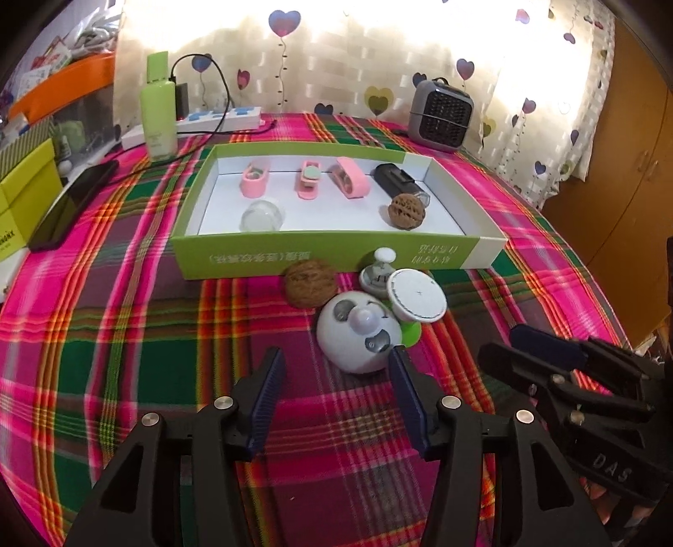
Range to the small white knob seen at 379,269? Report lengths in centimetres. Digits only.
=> 15.2
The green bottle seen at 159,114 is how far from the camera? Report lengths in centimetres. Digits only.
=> 21.0
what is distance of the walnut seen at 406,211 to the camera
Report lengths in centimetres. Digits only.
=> 19.4
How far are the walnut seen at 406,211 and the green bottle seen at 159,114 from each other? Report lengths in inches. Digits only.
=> 12.4
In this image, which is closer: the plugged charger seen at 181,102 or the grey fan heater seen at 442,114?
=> plugged charger
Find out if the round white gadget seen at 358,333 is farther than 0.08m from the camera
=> Yes
